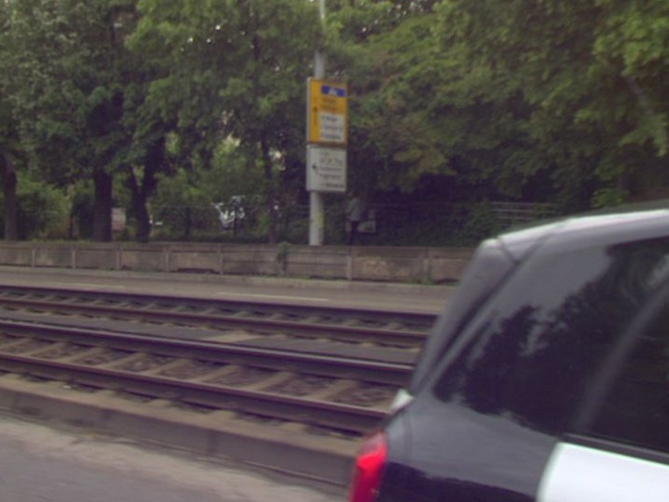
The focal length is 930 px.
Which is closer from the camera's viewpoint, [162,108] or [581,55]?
[581,55]

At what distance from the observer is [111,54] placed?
94.7 feet

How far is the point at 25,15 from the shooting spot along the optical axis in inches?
1362

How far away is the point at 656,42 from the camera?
1766 cm

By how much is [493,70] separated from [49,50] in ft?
45.9

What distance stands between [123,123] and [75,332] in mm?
20315

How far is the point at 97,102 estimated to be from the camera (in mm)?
26845

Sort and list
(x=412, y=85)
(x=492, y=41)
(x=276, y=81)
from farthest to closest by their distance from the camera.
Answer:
1. (x=412, y=85)
2. (x=276, y=81)
3. (x=492, y=41)

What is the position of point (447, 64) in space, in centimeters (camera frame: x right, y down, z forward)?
(324, -529, 2728)

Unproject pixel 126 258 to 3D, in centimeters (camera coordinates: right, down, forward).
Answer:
(-623, 23, 2749)

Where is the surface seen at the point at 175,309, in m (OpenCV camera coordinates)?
(-2.16, 0.76, 12.52)

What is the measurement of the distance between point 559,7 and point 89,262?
1606 centimetres

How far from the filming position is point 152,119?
88.7 ft

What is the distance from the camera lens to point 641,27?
1759 centimetres

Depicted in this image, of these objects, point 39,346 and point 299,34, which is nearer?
point 39,346

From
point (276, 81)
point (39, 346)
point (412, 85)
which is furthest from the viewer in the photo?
point (412, 85)

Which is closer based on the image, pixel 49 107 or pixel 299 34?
pixel 299 34

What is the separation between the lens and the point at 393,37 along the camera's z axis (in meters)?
30.2

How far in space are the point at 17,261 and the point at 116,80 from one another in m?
7.21

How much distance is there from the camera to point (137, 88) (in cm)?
2745

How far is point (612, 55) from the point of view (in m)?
18.6

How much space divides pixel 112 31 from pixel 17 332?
68.0 feet

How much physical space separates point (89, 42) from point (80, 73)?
1.66 m
